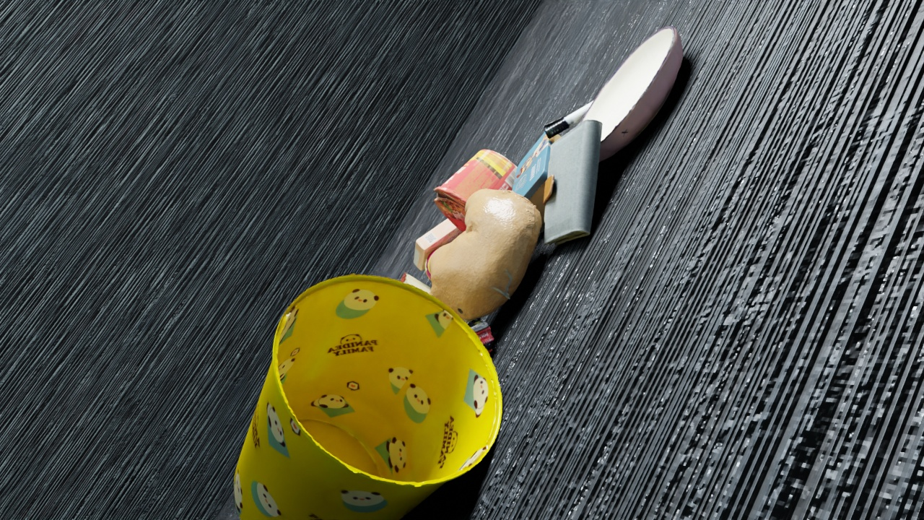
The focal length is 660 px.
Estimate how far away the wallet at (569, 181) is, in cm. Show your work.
Endpoints: (578, 123), (564, 242)
True size ≈ 13.9 cm
Apparent size = √((578 − 564)² + (242 − 123)²) = 120 px
Distance = focal length × true size / apparent size = 660 × 13.9 / 120 = 76.5 cm
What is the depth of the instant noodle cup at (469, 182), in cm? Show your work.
Endpoints: (444, 215), (506, 157)
True size ≈ 13.9 cm
Apparent size = √((506 − 444)² + (215 − 157)²) = 85 px
Distance = focal length × true size / apparent size = 660 × 13.9 / 85 = 107.9 cm
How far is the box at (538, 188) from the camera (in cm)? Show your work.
Endpoints: (558, 135), (543, 226)
True size ≈ 13.0 cm
Apparent size = √((558 − 543)² + (226 − 135)²) = 92 px
Distance = focal length × true size / apparent size = 660 × 13.0 / 92 = 93.3 cm
